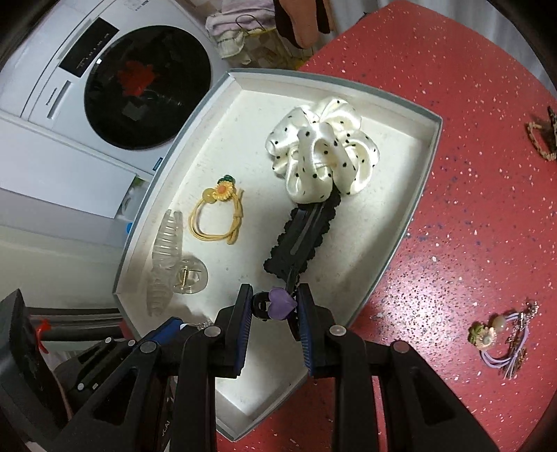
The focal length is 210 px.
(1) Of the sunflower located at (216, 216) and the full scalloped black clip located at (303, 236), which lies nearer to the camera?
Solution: the full scalloped black clip
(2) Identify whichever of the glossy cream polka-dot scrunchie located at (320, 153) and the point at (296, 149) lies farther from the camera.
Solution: the point at (296, 149)
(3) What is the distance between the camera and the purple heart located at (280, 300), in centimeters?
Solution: 11.2 cm
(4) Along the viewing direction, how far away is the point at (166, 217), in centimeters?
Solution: 18.5 cm
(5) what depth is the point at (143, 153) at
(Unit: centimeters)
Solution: 68.8 cm
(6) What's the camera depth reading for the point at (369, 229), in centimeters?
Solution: 13.5 cm
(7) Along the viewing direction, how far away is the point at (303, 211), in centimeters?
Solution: 14.7 cm
